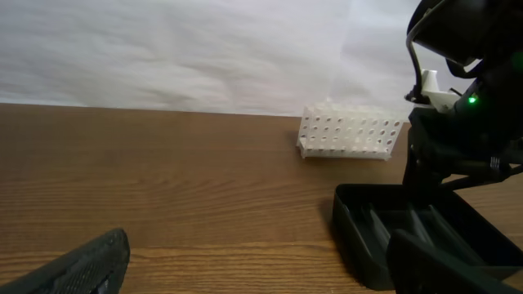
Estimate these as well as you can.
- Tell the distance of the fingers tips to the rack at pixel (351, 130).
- Distance from the fingertips to the rack: 43.1 centimeters.
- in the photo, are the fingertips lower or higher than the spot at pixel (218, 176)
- The fingertips are lower in the photo.
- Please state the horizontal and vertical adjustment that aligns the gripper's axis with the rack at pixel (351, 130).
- Go 16.4 centimeters right and 11.1 centimeters down.
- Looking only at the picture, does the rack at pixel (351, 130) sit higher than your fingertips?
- Yes.
